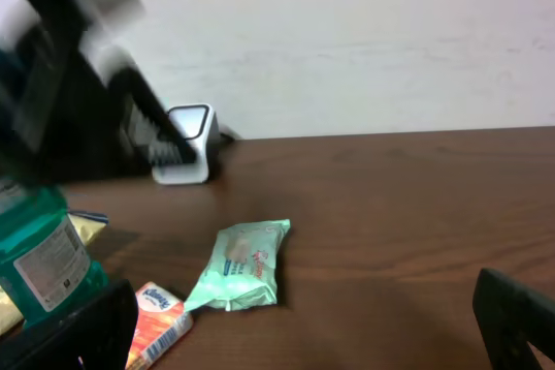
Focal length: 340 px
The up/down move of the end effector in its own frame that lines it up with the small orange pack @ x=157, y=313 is 5.4 inches down.
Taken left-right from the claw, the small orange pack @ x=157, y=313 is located 4.5 inches left.
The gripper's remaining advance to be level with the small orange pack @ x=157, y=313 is 5.1 inches.
